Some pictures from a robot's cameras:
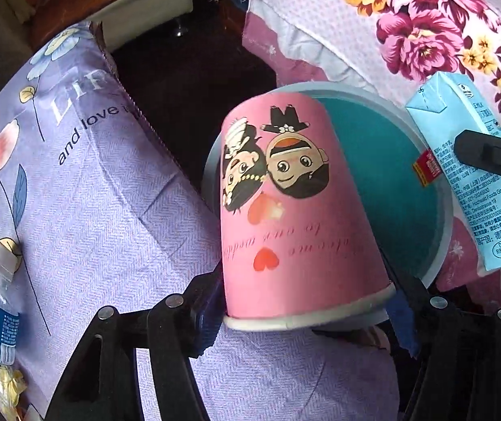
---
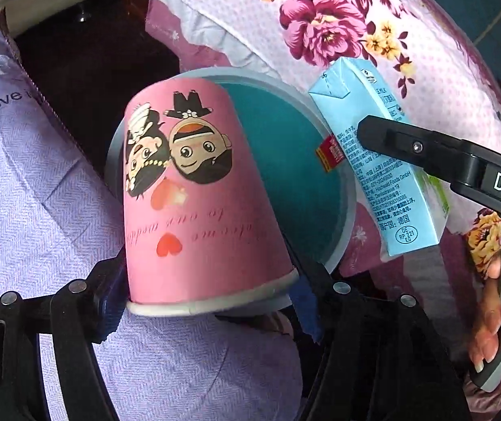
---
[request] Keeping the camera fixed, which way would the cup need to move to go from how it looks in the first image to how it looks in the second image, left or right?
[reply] left
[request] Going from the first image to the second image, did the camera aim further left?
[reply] no
